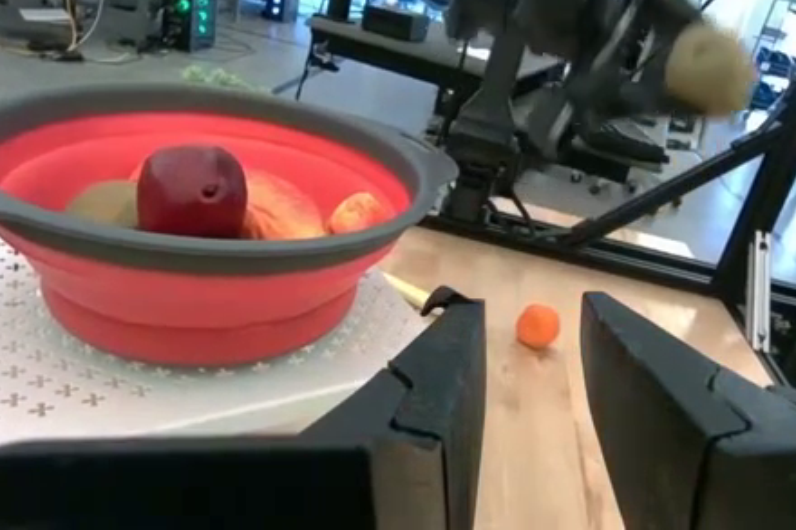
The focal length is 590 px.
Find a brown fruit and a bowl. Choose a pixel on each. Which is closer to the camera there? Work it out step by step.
Brown fruit: pixel (708, 66), depth ~ 36.9 cm
Bowl: pixel (199, 299), depth ~ 20.8 cm
Compare the depths: 20.8 < 36.9
Closer: bowl
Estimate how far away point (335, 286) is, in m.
0.246
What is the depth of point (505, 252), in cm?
75.8
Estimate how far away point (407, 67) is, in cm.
117.4
